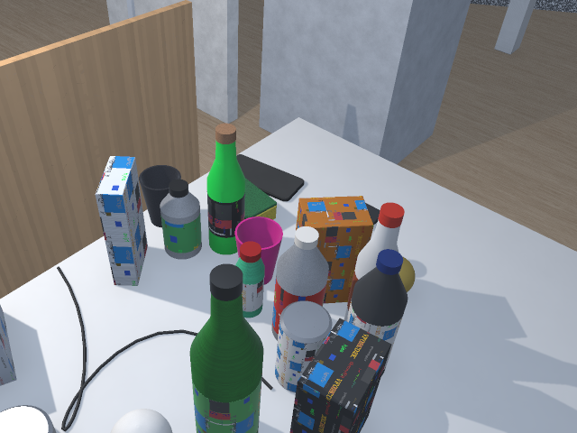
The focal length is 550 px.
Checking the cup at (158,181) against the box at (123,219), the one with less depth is the box.
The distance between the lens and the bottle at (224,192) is 84 cm.
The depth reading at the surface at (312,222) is 76 cm.
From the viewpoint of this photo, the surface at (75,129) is 123 cm away.
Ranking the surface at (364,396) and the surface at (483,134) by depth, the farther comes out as the surface at (483,134).
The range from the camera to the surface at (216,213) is 87 cm.
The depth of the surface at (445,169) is 222 cm.
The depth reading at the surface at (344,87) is 196 cm.
